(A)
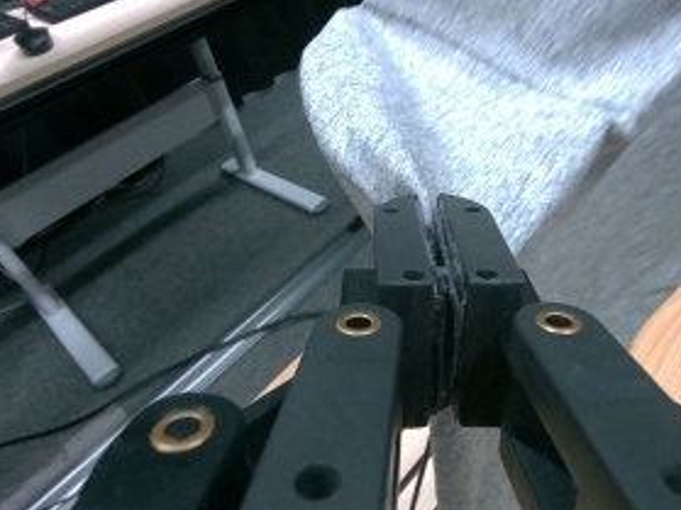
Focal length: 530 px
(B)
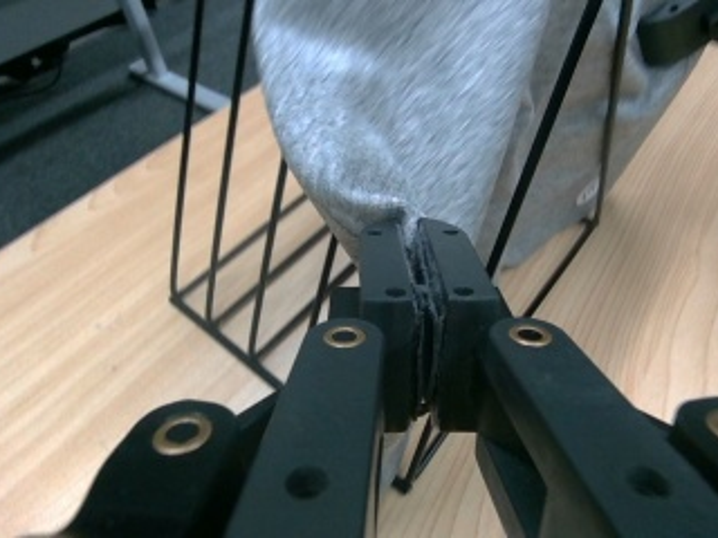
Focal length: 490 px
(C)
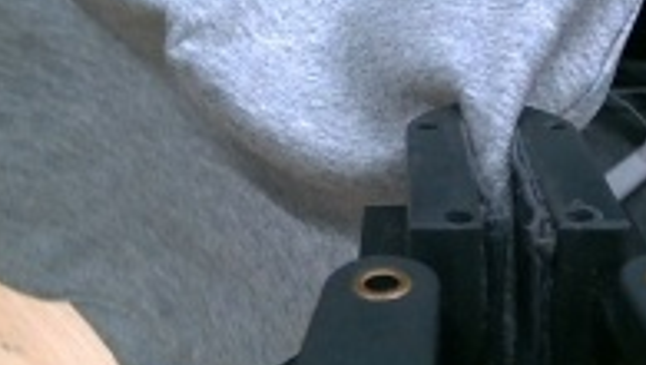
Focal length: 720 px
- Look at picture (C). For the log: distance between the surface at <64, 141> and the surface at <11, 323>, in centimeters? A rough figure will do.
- approx. 26 cm
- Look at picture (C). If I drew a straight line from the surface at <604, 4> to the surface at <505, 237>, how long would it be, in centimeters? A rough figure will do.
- approx. 9 cm
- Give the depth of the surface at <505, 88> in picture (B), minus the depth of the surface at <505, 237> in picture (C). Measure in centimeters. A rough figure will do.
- 5 cm
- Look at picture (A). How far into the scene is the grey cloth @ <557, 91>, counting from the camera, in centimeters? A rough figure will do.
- approx. 17 cm
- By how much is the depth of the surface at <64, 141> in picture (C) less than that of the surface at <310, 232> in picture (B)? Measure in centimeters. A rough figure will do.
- 8 cm
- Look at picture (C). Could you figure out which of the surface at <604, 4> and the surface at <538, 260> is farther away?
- the surface at <604, 4>
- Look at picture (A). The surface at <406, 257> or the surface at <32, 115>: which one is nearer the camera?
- the surface at <406, 257>
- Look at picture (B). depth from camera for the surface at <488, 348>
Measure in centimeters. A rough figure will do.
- approx. 8 cm
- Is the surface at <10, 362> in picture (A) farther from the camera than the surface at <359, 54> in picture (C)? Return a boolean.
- true
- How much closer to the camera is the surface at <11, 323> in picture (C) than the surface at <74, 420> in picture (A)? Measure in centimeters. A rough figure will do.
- 89 cm
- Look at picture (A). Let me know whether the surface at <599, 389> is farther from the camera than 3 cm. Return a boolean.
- true
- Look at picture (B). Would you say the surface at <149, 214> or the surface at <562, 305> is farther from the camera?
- the surface at <149, 214>
